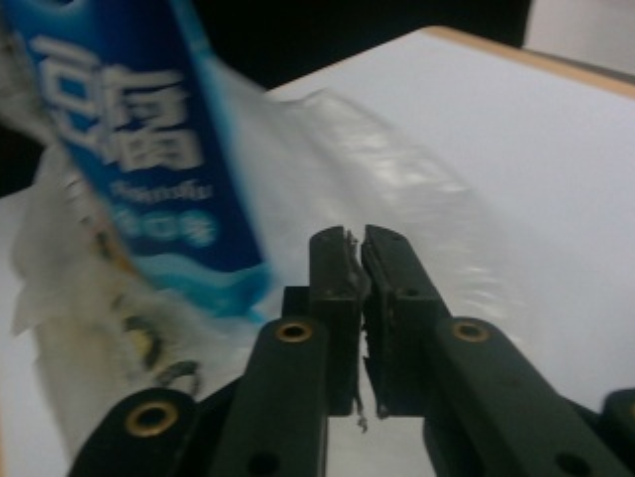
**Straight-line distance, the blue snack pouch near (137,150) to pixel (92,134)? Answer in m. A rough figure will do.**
0.02 m.

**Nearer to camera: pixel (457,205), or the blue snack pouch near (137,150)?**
The blue snack pouch near (137,150).

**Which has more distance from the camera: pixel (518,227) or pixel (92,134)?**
Pixel (518,227).

